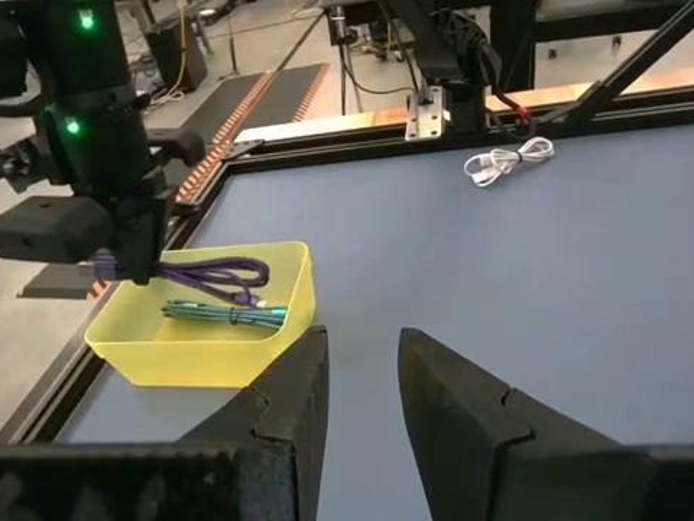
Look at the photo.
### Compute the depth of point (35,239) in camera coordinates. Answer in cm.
It's about 26 centimetres away.

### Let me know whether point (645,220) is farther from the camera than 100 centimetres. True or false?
False

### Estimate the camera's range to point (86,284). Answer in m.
The depth is 2.16 metres.

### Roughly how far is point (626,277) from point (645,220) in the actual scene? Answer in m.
Around 0.09 metres.

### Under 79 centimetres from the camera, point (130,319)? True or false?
True

